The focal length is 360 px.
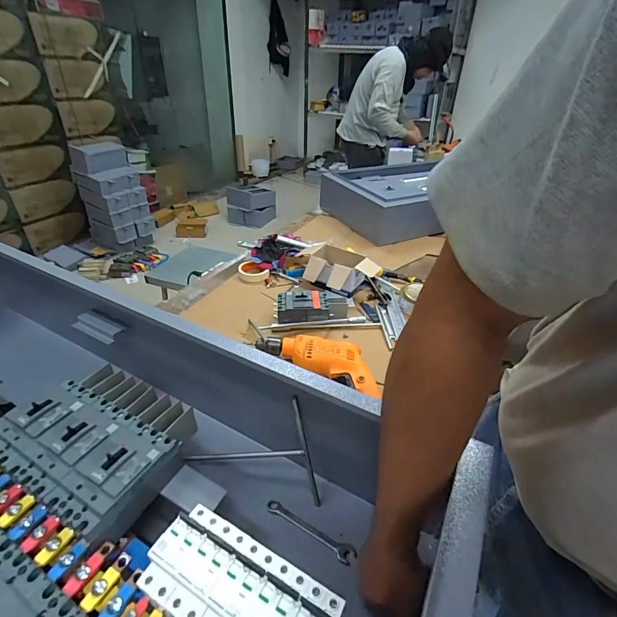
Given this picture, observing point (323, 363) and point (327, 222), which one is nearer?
point (323, 363)

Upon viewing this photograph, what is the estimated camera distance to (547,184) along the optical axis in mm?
176

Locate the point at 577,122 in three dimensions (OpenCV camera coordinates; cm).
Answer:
(12.0, -8.3, 16.0)

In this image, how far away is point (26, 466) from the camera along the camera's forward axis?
1.386 feet

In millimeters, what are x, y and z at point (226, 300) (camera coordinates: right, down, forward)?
(-227, -23, 989)

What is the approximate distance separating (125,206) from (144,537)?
2.509 m

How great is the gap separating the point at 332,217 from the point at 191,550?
1354mm

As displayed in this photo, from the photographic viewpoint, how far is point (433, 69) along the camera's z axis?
2083 mm

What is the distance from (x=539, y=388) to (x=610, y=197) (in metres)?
0.201

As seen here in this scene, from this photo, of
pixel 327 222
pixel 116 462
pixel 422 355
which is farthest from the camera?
pixel 327 222

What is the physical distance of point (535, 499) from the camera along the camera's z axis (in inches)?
13.72

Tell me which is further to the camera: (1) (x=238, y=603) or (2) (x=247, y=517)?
(2) (x=247, y=517)

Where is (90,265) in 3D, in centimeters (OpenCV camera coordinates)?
(-140.3, -27.8, 229.5)

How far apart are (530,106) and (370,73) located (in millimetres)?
2190

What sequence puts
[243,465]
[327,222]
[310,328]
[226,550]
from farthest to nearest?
1. [327,222]
2. [310,328]
3. [243,465]
4. [226,550]

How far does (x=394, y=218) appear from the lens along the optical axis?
1366 millimetres

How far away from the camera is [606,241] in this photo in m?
0.177

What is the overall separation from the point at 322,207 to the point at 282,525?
1.282 metres

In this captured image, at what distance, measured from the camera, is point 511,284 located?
21.3 centimetres

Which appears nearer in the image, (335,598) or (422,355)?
(422,355)

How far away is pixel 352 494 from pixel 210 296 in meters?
0.650

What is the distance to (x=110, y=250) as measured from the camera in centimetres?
258.8

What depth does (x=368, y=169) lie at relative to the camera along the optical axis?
1.636 m
